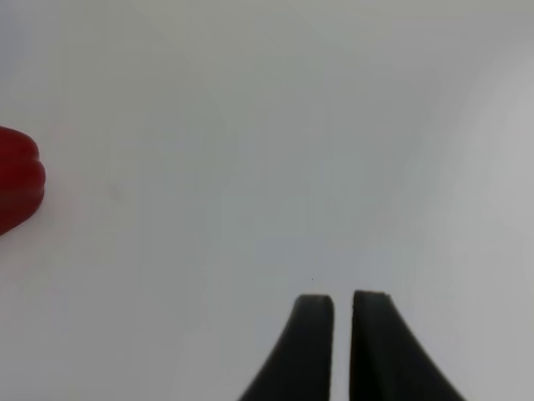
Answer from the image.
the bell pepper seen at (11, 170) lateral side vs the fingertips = Left
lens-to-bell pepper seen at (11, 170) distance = 434 mm
